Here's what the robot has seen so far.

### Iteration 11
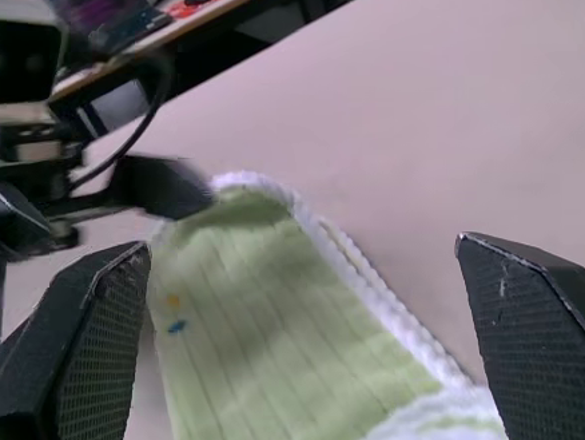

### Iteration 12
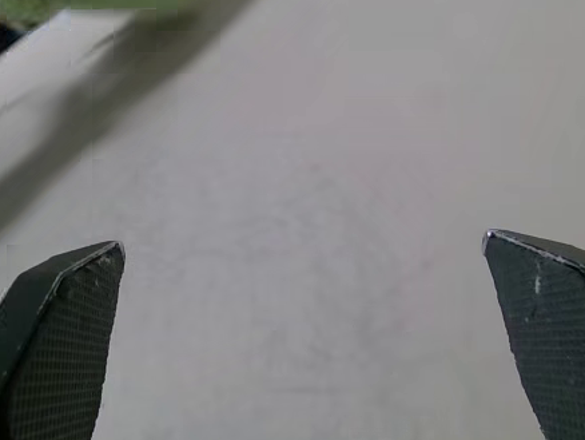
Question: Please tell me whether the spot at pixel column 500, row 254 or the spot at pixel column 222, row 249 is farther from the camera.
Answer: The spot at pixel column 222, row 249.

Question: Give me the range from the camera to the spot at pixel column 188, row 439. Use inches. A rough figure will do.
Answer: 7 in.

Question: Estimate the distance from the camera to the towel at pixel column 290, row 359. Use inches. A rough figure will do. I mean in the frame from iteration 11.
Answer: 10 in.

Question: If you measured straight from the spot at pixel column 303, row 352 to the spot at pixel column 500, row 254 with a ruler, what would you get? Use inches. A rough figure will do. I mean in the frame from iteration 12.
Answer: 4 in.

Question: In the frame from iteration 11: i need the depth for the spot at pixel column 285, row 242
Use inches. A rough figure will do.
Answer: 12 in.

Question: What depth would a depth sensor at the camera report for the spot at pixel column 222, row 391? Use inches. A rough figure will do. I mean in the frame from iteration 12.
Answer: 7 in.

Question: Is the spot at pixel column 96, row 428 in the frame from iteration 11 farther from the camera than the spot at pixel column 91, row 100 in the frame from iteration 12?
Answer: No.

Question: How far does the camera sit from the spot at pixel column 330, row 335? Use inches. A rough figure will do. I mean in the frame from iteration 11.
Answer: 10 in.

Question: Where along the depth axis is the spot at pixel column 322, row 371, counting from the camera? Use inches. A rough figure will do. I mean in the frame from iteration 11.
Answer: 9 in.

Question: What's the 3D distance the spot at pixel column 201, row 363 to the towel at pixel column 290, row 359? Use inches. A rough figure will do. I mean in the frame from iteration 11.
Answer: 2 in.

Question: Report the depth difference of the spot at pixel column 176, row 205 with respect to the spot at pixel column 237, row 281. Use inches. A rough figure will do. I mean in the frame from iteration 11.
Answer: -3 in.

